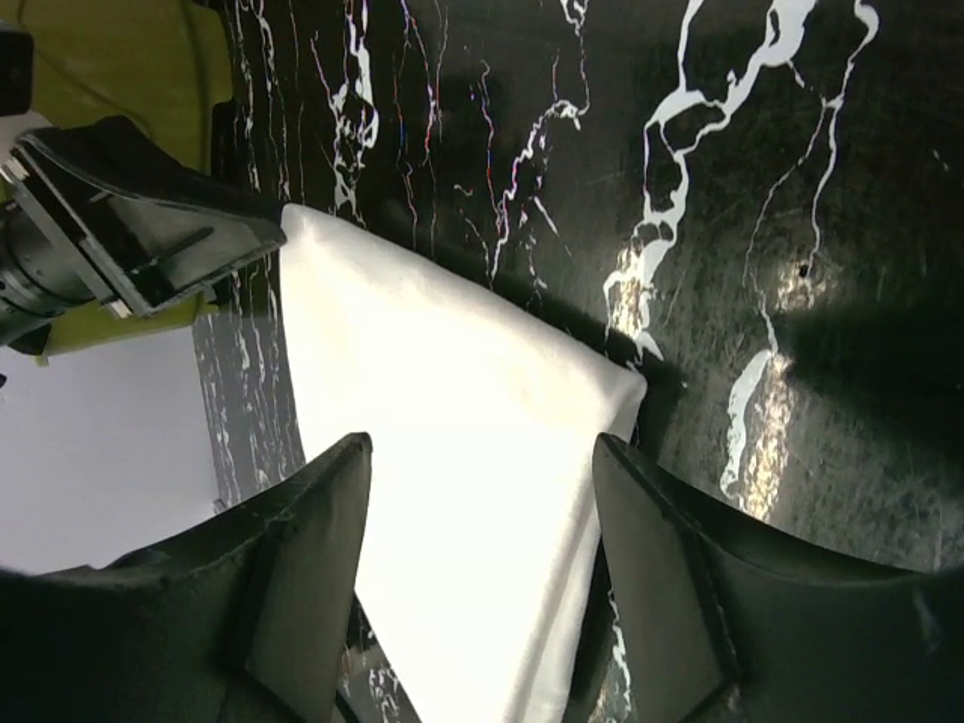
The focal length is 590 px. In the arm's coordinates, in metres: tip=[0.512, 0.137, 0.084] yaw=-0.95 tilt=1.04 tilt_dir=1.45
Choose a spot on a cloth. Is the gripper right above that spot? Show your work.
Cloth: at (484, 407)
Going straight down, the gripper lands at: (638, 397)
Error right in the picture: about -0.062 m
Error up in the picture: about -0.016 m
Picture right, in the arm's axes = (cos(yaw), sin(yaw)) = (cos(-0.95), sin(-0.95)) = (0.582, -0.813)
Picture up, in the arm's axes = (-sin(yaw), cos(yaw)) = (0.813, 0.582)
Move = error right * picture right + error up * picture up = -0.062 * (0.582, -0.813) + (-0.016) * (0.813, 0.582) = (-0.049, 0.041) m
New position = tip + move = (0.512, 0.137) + (-0.049, 0.041) = (0.463, 0.178) m
Distance to move = sqrt((-0.049)^2 + 0.041^2) = 0.064 m
Lined up (within 0.02 m)? 0.064 >= 0.02, so no
